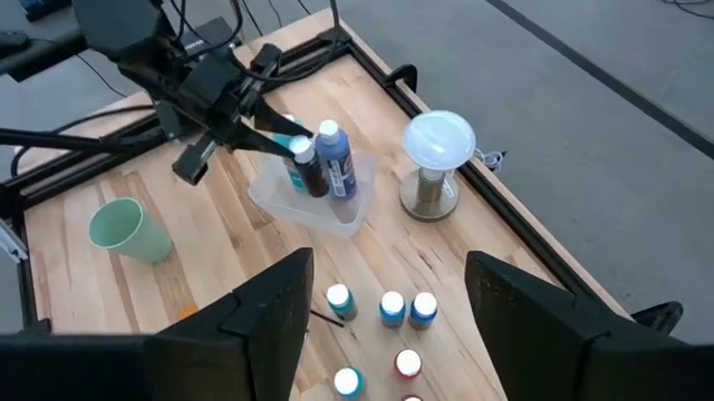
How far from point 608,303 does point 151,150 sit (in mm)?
846

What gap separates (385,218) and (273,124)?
10.43 inches

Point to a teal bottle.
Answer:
(297,182)

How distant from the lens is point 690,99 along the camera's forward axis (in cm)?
174.4

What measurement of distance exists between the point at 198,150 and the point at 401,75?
48.3 centimetres

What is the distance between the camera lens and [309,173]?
450mm

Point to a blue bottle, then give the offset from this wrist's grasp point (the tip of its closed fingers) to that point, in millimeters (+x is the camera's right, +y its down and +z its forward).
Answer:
[333, 156], offset (-47, -84, 409)

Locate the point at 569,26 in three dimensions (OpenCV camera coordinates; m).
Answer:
(1.225, -1.021, 2.074)

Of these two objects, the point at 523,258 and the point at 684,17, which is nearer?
the point at 523,258

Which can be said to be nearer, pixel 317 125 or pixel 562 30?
pixel 317 125

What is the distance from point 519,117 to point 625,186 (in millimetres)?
554

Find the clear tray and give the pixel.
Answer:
(334, 218)

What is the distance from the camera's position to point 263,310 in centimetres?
6.7

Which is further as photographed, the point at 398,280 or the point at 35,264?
the point at 35,264

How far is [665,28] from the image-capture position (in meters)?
1.995

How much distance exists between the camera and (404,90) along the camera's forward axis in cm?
73.2

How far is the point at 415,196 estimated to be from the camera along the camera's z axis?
0.608 m

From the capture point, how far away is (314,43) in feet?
2.683

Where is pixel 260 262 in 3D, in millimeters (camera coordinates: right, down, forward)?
(-161, 99, 594)

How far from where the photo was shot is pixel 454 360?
1.636 ft
